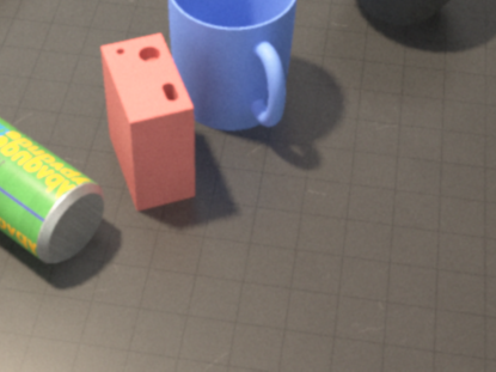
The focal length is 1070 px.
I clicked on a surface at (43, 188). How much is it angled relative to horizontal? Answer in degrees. 11
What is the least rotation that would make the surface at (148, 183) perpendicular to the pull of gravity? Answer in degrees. 90
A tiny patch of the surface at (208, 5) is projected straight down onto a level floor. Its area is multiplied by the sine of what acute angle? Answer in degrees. 2
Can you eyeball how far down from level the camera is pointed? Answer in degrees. 51
